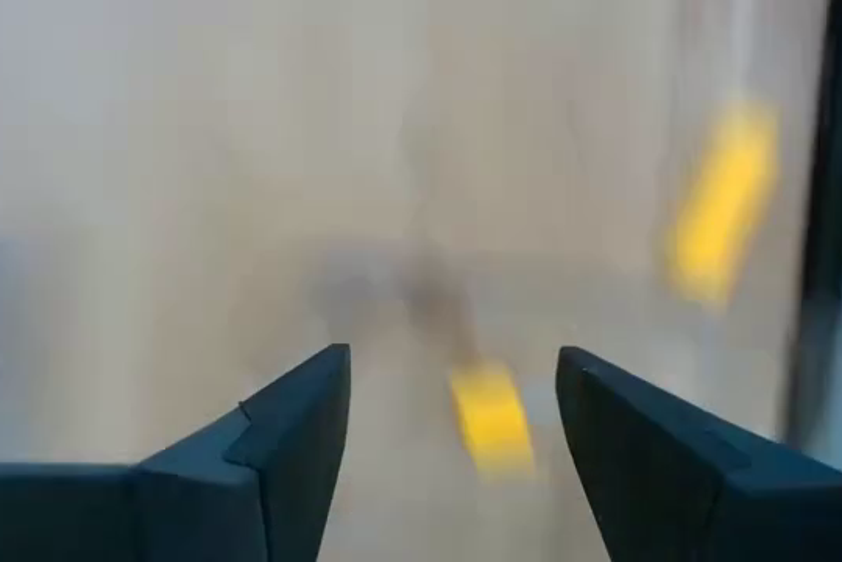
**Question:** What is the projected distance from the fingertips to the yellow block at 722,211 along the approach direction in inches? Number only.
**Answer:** 7.6

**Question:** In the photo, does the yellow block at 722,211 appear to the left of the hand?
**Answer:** no

